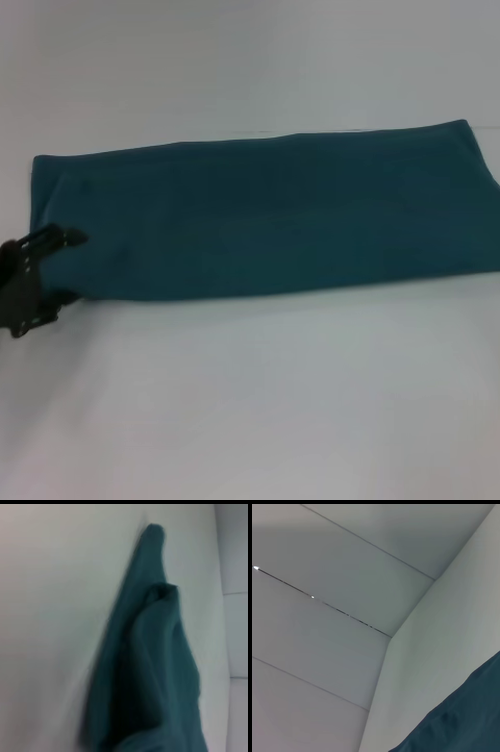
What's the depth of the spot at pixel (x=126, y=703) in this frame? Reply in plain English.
The spot at pixel (x=126, y=703) sits about 0.210 meters away.
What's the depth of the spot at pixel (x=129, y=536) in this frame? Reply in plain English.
The spot at pixel (x=129, y=536) sits about 0.259 meters away.
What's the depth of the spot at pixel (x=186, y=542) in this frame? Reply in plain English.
The spot at pixel (x=186, y=542) sits about 0.481 meters away.
